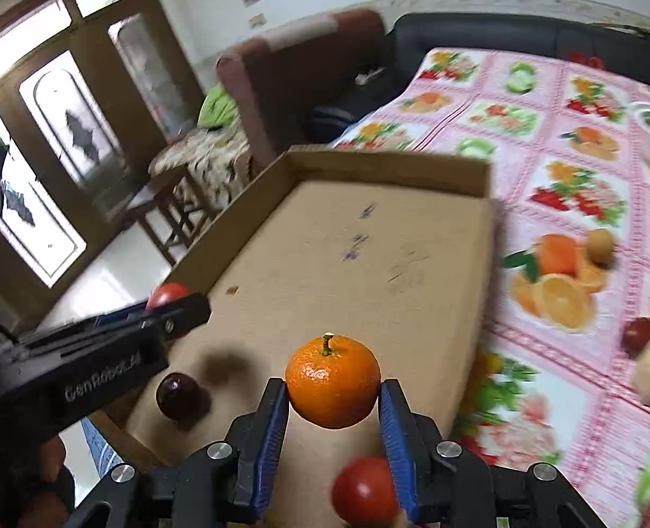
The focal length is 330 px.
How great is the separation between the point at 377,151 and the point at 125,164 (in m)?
3.02

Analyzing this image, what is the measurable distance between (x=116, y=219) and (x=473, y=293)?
10.428ft

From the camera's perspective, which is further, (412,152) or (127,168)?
(127,168)

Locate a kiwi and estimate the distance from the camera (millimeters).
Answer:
[600, 244], 174 millimeters

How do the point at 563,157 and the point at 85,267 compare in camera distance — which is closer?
the point at 563,157

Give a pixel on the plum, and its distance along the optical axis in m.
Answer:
[178,395], 0.172 m

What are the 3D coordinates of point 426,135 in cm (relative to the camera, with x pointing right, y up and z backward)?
(12.1, 15.9, -36.7)

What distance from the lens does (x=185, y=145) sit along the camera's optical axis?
226.1 cm

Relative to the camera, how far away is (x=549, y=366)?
14.9 centimetres

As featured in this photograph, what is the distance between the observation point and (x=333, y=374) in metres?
0.11

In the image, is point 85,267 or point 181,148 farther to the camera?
point 85,267

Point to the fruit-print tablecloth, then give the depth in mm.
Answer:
(591, 160), 262 mm

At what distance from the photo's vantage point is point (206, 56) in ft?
8.40

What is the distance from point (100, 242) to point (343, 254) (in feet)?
10.09

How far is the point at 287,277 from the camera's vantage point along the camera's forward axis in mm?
248

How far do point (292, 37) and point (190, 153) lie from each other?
3.792 feet

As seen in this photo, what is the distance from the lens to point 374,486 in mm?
108

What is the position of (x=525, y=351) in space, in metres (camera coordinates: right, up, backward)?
(0.116, -0.048, -0.161)

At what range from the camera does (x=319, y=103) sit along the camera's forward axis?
1.39 m

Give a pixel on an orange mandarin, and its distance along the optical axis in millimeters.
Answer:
(333, 382), 106 millimeters

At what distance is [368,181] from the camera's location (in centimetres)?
31.4
